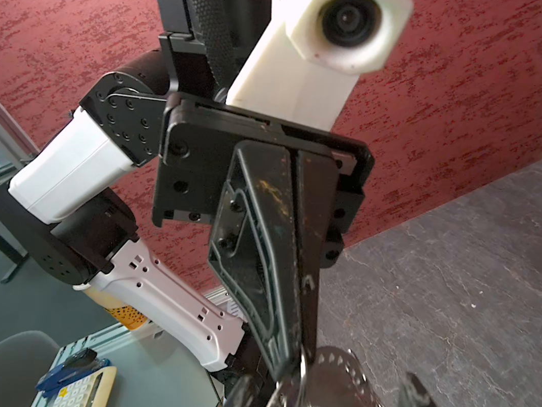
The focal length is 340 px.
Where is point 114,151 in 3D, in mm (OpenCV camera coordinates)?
(-118, -38, 288)

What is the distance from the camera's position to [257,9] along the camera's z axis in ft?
0.615

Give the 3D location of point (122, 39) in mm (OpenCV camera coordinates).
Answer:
(-237, -251, 602)

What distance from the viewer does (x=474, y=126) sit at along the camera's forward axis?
0.703 meters

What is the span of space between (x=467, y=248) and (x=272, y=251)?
0.623 m

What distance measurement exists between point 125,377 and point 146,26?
63.8 cm

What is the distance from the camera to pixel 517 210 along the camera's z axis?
2.048ft

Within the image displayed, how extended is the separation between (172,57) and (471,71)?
2.152 feet

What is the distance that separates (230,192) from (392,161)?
0.653 m

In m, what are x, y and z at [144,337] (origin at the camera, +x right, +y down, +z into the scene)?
(-0.281, 0.287, 0.839)

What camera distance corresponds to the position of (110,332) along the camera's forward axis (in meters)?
0.908

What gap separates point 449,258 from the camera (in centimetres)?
61.5

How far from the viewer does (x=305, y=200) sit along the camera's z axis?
0.136 metres

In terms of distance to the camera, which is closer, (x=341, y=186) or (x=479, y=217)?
(x=341, y=186)

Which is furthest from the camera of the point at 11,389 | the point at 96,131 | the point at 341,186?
the point at 11,389

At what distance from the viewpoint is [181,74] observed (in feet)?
0.749

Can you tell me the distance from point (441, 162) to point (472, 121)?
10.4cm

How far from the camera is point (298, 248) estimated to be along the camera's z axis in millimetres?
126

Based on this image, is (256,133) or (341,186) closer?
(256,133)

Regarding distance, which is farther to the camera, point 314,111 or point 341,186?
point 341,186

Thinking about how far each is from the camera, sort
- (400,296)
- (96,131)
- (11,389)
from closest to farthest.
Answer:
1. (96,131)
2. (400,296)
3. (11,389)

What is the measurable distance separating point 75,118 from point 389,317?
1.725ft

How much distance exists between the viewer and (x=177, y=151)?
150 mm
